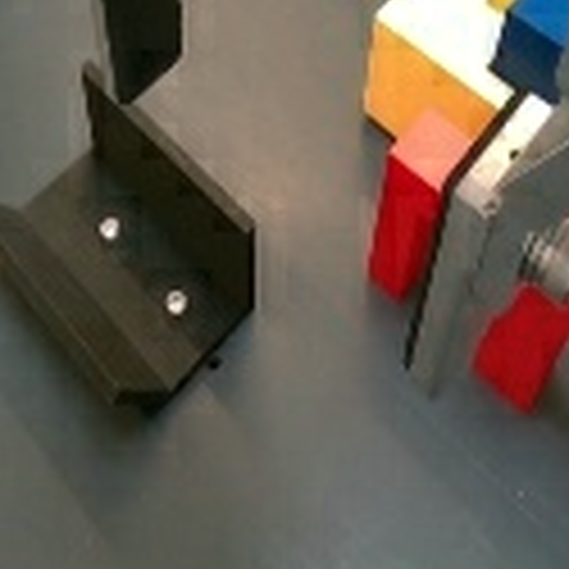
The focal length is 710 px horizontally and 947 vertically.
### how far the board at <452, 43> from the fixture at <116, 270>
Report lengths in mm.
around 194 millimetres

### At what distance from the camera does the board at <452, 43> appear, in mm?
around 377 millimetres

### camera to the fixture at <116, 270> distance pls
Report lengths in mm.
around 360 millimetres

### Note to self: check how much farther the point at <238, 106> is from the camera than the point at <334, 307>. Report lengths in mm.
around 65 millimetres

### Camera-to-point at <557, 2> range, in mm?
around 352 millimetres

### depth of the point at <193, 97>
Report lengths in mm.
around 431 millimetres

